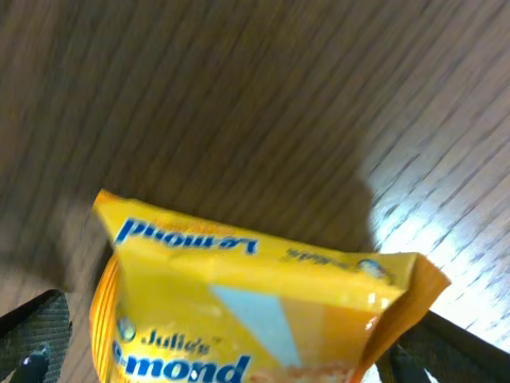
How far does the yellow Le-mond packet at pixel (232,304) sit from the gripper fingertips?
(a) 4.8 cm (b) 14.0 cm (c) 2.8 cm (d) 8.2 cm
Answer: c
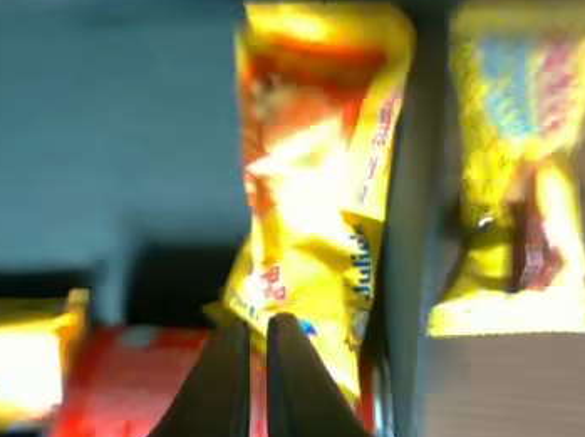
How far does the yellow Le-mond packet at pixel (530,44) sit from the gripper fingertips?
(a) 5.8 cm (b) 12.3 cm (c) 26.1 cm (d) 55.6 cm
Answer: b
